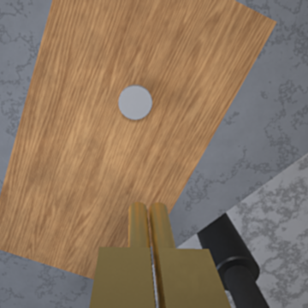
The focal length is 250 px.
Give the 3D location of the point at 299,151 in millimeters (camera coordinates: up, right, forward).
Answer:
(3, 237, 439)

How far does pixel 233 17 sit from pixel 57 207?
0.411 metres

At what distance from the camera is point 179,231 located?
47.8 cm

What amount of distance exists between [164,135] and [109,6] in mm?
202

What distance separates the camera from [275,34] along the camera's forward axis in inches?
14.59

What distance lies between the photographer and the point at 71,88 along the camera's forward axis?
369 mm

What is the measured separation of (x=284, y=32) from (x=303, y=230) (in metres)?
1.566

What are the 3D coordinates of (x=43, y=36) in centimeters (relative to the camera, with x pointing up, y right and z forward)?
(16.6, -15.6, 34.1)

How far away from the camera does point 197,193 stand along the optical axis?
452 millimetres

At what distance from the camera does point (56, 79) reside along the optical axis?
1.189ft

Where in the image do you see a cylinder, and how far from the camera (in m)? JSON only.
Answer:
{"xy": [135, 102], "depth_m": 0.364}

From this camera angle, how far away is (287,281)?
175.5cm

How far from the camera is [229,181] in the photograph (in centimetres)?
44.9

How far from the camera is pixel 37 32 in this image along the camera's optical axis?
33.8 cm
